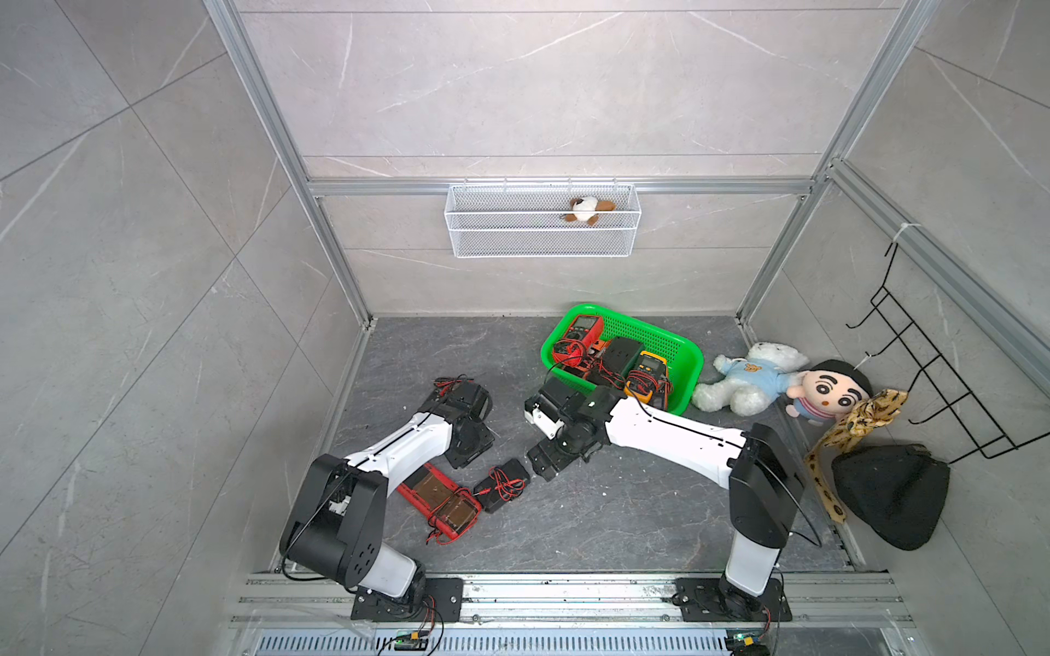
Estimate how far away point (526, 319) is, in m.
1.220
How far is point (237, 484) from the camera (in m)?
0.752
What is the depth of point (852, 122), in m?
0.821
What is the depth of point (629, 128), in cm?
84.2
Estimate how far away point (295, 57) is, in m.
0.753
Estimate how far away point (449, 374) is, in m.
1.094
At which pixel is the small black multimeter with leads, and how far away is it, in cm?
(503, 482), 85.5 cm
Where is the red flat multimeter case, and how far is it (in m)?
(450, 510), 0.818 m
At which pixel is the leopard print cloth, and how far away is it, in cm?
(855, 422), 77.1 cm
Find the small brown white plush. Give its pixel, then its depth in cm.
(583, 209), 88.4 cm
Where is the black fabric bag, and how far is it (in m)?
(901, 490), 0.671 m
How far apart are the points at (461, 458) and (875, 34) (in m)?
1.116
